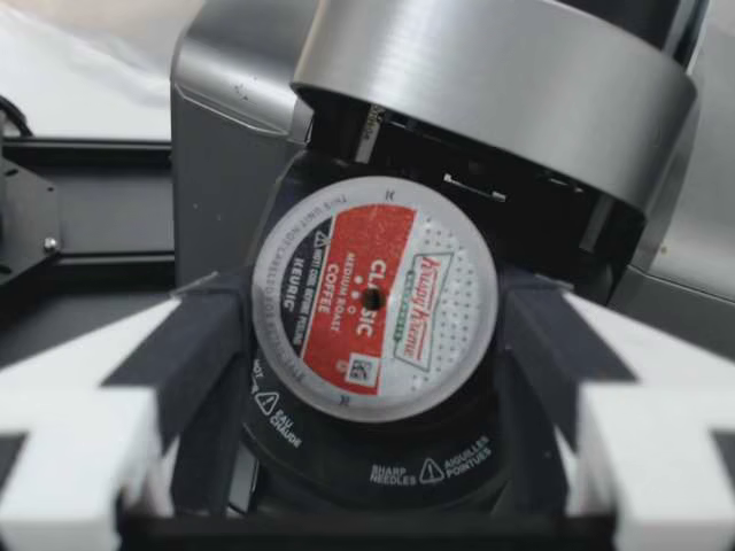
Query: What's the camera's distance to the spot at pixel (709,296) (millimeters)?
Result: 240
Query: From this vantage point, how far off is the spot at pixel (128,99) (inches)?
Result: 30.4
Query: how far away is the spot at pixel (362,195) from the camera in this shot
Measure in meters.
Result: 0.114
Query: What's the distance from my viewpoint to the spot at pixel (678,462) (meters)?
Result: 0.059
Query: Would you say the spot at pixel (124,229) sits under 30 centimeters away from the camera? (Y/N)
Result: N.
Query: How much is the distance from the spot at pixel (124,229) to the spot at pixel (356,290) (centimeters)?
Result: 53.6
